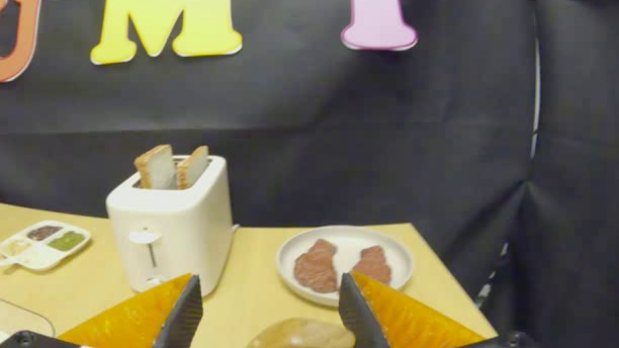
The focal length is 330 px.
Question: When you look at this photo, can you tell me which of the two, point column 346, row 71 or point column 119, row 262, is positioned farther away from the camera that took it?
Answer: point column 346, row 71

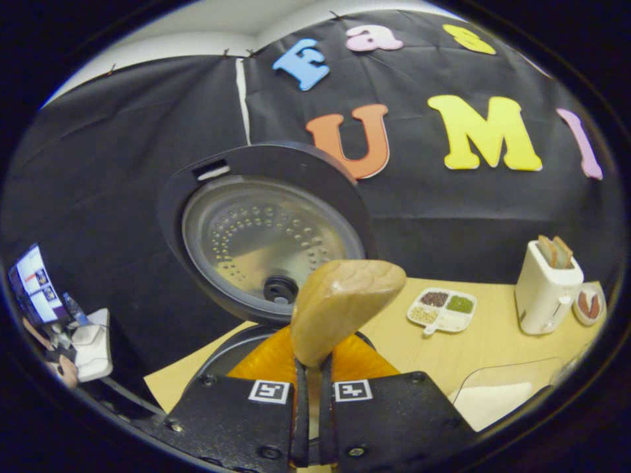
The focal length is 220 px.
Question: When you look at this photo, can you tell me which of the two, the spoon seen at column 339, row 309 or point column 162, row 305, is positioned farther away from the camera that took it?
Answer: point column 162, row 305

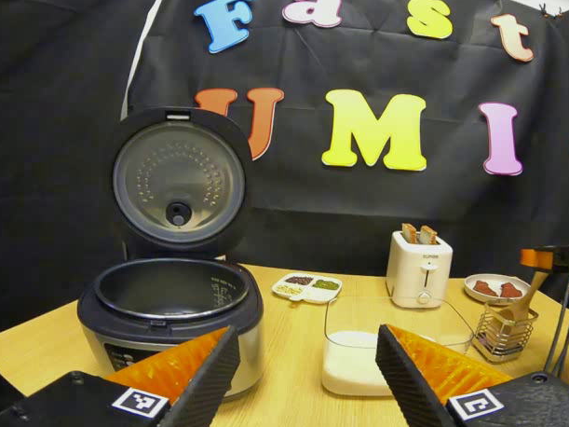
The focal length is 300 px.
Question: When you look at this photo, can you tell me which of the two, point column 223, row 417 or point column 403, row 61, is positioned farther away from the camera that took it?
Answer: point column 403, row 61

